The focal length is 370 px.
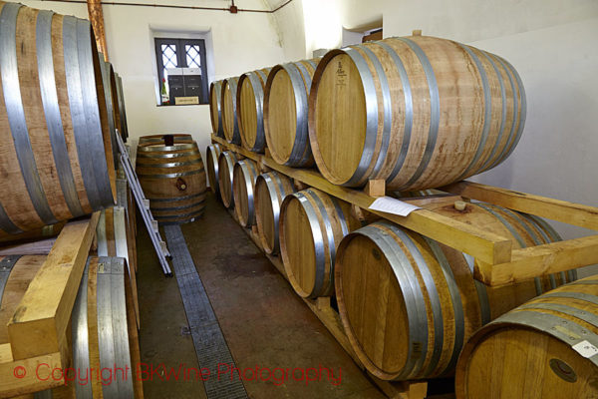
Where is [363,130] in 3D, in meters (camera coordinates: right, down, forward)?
(0.32, -0.34, 1.85)

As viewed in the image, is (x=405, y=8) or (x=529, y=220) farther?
(x=405, y=8)

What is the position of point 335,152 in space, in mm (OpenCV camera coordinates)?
(213, -277, 2168)

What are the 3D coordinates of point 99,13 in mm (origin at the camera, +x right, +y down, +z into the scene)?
(-3187, -2964, 5914)

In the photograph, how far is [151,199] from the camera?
4961 mm

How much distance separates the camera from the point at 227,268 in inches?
151

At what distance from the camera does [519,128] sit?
1.99 metres

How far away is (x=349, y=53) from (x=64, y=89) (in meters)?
1.24

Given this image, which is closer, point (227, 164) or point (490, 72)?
point (490, 72)

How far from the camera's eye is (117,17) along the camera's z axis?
20.2ft

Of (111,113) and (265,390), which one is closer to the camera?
(265,390)

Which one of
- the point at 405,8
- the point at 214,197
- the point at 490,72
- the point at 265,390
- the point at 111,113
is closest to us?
the point at 490,72

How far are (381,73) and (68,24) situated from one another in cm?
126

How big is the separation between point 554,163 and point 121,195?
3.22 metres

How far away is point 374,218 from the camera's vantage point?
2203 mm

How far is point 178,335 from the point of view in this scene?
2.75 meters

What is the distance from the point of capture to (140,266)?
3.94 meters

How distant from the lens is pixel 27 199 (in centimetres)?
127

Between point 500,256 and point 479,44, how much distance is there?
2.41 m

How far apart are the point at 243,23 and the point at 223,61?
2.70ft

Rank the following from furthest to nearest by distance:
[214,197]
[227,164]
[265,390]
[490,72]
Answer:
[214,197], [227,164], [265,390], [490,72]

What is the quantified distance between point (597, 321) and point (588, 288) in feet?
0.79

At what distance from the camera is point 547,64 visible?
2.49 metres
